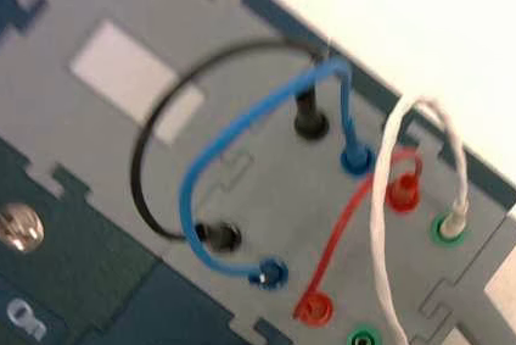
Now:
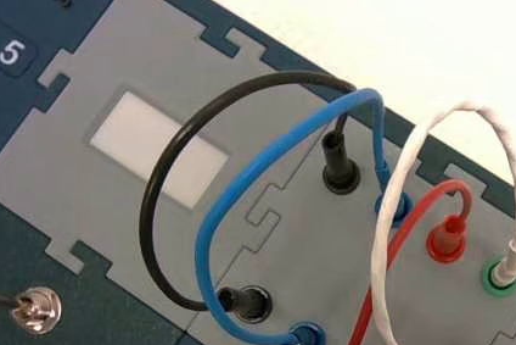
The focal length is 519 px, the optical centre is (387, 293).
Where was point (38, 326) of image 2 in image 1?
[19, 242]
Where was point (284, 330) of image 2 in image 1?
[251, 263]
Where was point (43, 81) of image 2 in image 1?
[22, 2]
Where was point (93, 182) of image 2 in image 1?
[72, 108]
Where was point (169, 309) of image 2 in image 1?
[147, 236]
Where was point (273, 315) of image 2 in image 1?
[242, 248]
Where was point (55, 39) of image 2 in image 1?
out of view
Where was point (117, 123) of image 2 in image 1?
[97, 52]
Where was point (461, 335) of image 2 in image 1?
[409, 279]
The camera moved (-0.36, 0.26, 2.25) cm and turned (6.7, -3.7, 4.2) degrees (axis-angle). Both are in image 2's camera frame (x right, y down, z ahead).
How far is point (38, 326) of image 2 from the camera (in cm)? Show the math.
In image 1: (19, 242)
Lens distortion: small
Corrected for the turn = (19, 242) rotated by (-6.7, 3.7, -4.2) degrees = (67, 328)
Shift in x = 67 − 38 = 29 px
Pixels from centre = 67 − 387 = -320 px
Depth = (focal length × move right − pixels from centre × move ahead) ÷ shift = (519 × (-0.36) − (-320) × 2.25) ÷ 29 = (-186.84 − (-720)) ÷ 29 = 533.16 ÷ 29 = 18.4 cm
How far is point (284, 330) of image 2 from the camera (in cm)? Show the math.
In image 1: (251, 263)
Lens distortion: small
Corrected for the turn = (251, 263) rotated by (-6.7, 3.7, -4.2) degrees = (287, 332)
Shift in x = 287 − 284 = 3 px, too small to triangulate
Depth by eye ≈ 18.4 cm
